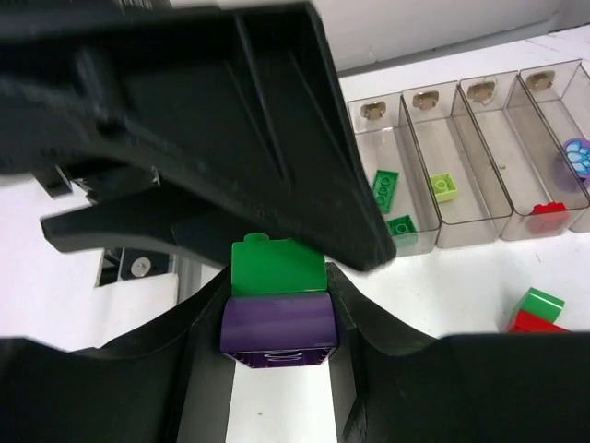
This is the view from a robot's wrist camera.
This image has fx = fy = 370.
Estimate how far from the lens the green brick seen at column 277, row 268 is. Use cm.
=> Around 12.2 cm.
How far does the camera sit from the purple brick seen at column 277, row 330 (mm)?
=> Roughly 103 mm from the viewpoint.
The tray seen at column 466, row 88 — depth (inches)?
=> The depth is 20.4 in.
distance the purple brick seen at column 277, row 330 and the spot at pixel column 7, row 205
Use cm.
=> About 76.7 cm, straight-line.
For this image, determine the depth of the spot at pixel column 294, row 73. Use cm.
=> It's roughly 11.4 cm from the lens.
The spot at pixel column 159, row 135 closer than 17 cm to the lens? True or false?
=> True
